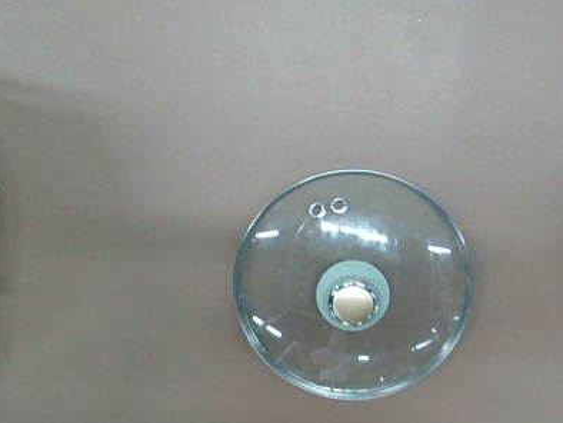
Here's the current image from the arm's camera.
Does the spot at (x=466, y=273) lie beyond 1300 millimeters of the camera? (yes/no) No.
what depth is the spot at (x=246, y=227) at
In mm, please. 556 millimeters or so.
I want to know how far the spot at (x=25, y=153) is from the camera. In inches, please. The camera is 22.4 inches from the spot at (x=25, y=153).
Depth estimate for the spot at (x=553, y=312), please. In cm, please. Its depth is about 53.5 centimeters.
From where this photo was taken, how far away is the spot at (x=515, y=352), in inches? The camera is 21.5 inches from the spot at (x=515, y=352).
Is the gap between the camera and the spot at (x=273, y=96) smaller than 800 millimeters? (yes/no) Yes.
